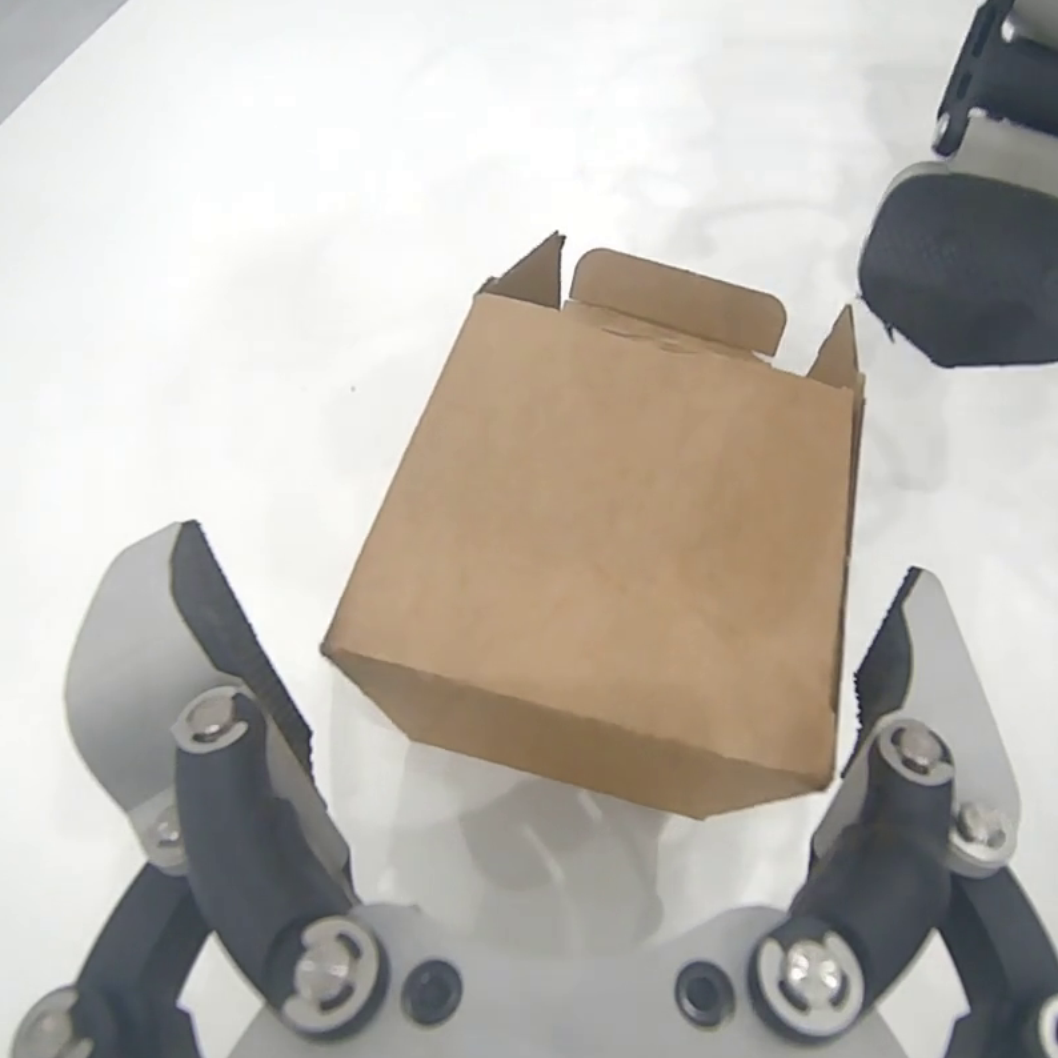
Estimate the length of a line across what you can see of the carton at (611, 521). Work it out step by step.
Real span ≈ 7.8 cm
Opposite edges: (399, 467), (846, 582)
Span in the image = √((846 - 399)² + (582 - 467)²) = 462 px
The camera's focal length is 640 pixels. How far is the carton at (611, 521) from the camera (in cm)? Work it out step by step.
Distance from the camera = focal length · real span / span in the image = 640 · 7.8 / 462 = 10.8 cm
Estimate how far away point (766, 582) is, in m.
0.106
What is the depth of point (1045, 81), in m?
0.130
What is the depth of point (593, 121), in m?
0.296
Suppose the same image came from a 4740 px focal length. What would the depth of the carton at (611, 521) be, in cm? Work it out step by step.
Distance from the camera = focal length · real span / span in the image = 4740 · 7.8 / 462 = 80.0 cm
